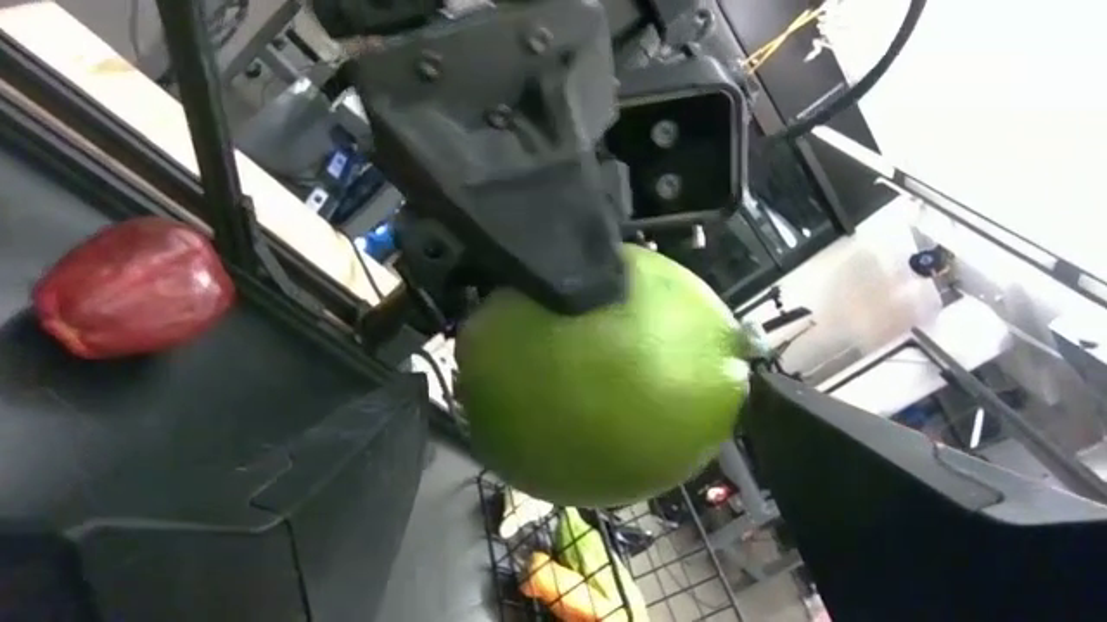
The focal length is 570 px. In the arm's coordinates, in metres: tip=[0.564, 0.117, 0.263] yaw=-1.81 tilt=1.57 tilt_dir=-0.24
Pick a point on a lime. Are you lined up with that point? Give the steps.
Lime: at (595, 398)
Spot straight below the gripper: (606, 401)
Offset right in the picture ≈ -0.004 m
Offset up in the picture ≈ -0.004 m
Picture right, in the arm's axes = (cos(yaw), sin(yaw)) = (cos(-1.81), sin(-1.81)) = (-0.237, -0.972)
Picture up, in the arm's axes = (-sin(yaw), cos(yaw)) = (0.972, -0.237)
Move = offset right × picture right + offset up × picture up = -0.004 × (-0.237, -0.972) + (-0.004) × (0.972, -0.237) = (-0.003, 0.005) m
New position = tip + move = (0.564, 0.117) + (-0.003, 0.005) = (0.561, 0.122) m
Distance to move = √((-0.003)² + 0.005²) = 0.006 m
Lined up (within 0.02 m)? 0.006 < 0.02, so yes
